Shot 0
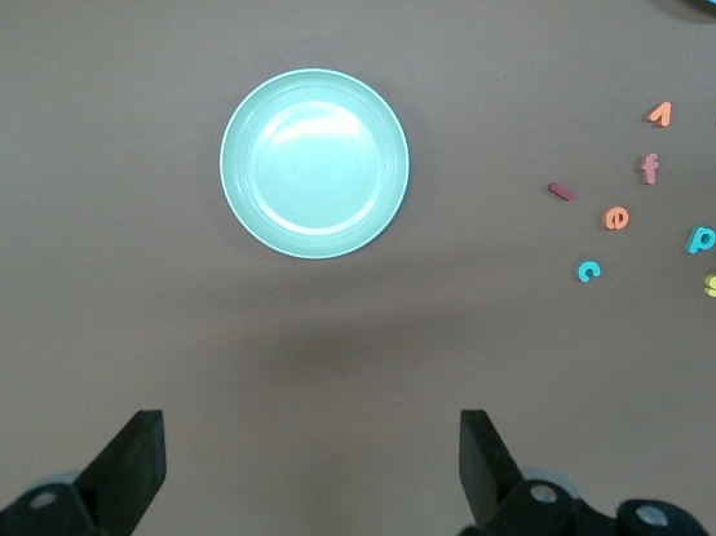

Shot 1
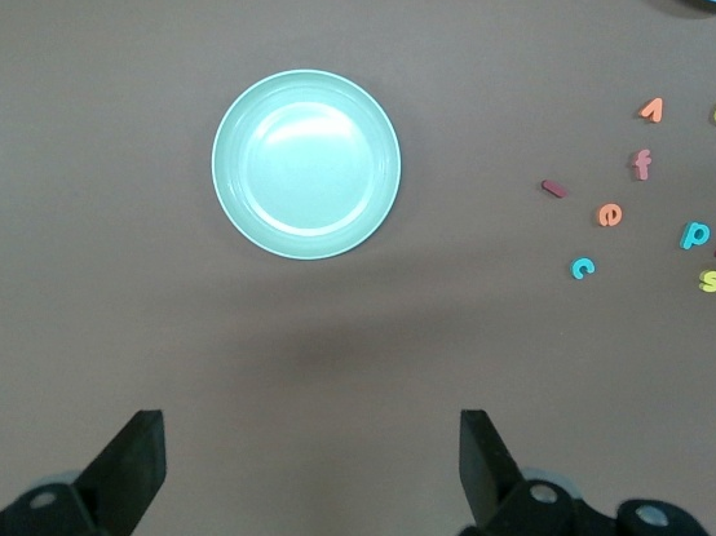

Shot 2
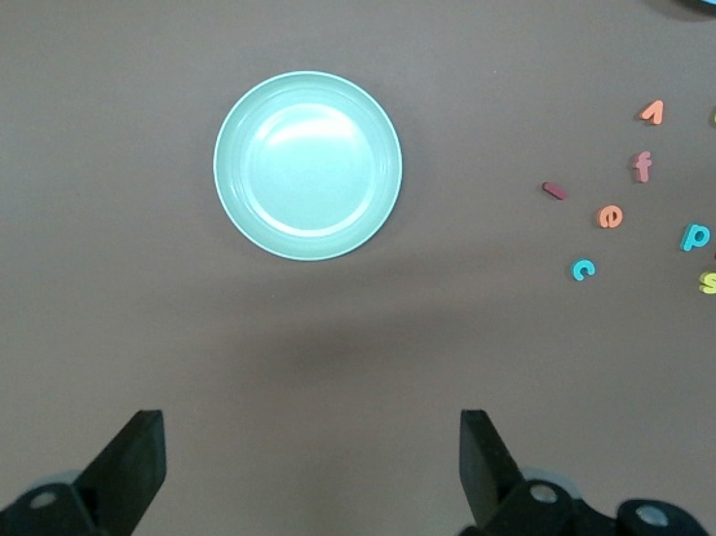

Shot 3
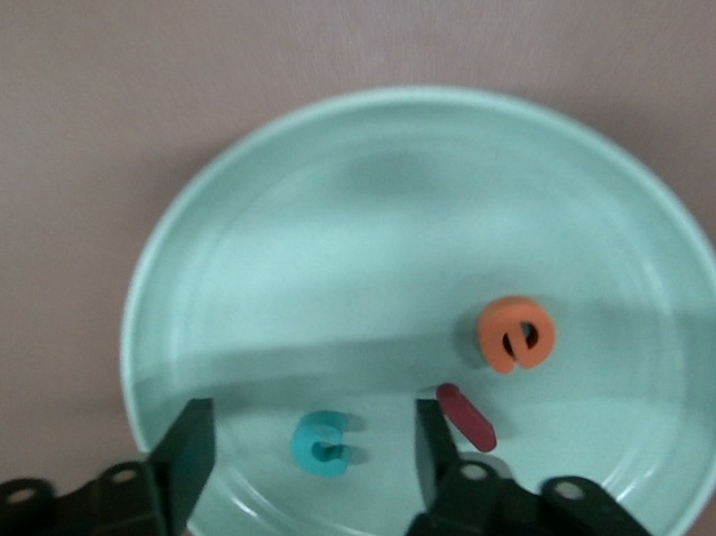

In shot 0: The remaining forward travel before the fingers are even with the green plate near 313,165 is 0.39 metres.
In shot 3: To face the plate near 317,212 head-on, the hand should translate 0.00 metres to the right and 0.07 metres up.
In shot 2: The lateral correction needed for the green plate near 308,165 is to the left.
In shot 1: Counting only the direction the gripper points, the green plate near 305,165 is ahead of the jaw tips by 0.39 metres.
